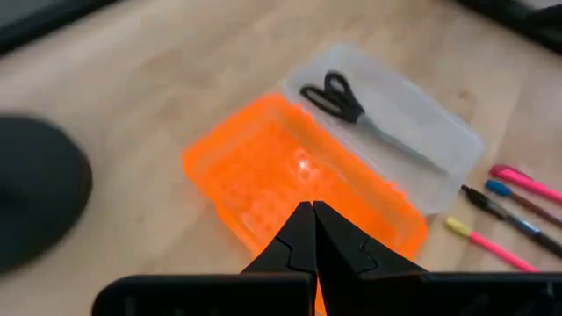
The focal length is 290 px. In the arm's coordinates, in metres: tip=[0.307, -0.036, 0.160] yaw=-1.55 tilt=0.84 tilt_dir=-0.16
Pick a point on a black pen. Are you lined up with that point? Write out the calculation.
Black pen: pixel (479, 198)
Going straight down, the gripper lands at: (257, 266)
Error right in the picture ≈ 0.247 m
Error up in the picture ≈ 0.076 m
Picture right, in the arm's axes = (cos(yaw), sin(yaw)) = (cos(-1.55), sin(-1.55)) = (0.021, -1.000)
Picture up, in the arm's axes = (-sin(yaw), cos(yaw)) = (1.000, 0.021)
Move = error right × picture right + error up × picture up = 0.247 × (0.021, -1.000) + 0.076 × (1.000, 0.021) = (0.081, -0.245) m
New position = tip + move = (0.307, -0.036) + (0.081, -0.245) = (0.388, -0.281) m
Length of the move = √(0.081² + (-0.245)²) = 0.258 m
Lined up (within 0.02 m)? 0.258 ≥ 0.02, so no
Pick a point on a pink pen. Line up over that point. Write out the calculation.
Pink pen: pixel (502, 171)
Going straight down, the gripper lands at: (257, 266)
Error right in the picture ≈ 0.295 m
Error up in the picture ≈ 0.114 m
Picture right, in the arm's axes = (cos(yaw), sin(yaw)) = (cos(-1.55), sin(-1.55)) = (0.021, -1.000)
Picture up, in the arm's axes = (-sin(yaw), cos(yaw)) = (1.000, 0.021)
Move = error right × picture right + error up × picture up = 0.295 × (0.021, -1.000) + 0.114 × (1.000, 0.021) = (0.120, -0.293) m
New position = tip + move = (0.307, -0.036) + (0.120, -0.293) = (0.427, -0.329) m
Length of the move = √(0.120² + (-0.293)²) = 0.317 m
Lined up before the move (within 0.02 m)? 0.317 ≥ 0.02, so no
